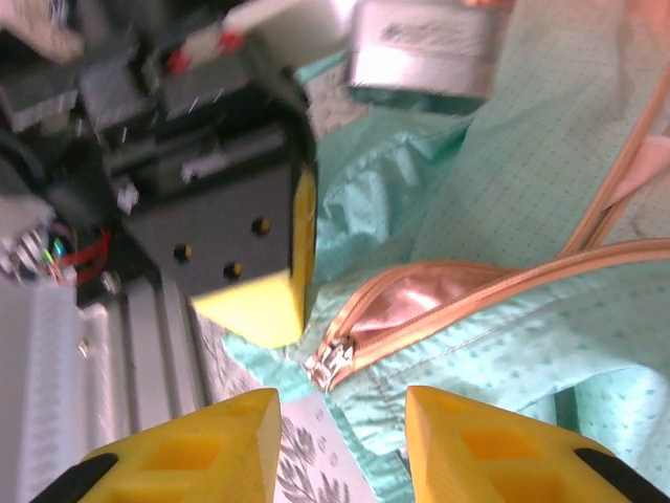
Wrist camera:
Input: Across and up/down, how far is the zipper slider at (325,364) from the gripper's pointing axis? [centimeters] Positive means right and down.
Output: -1, 3
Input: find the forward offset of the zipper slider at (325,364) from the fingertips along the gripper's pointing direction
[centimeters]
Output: 5
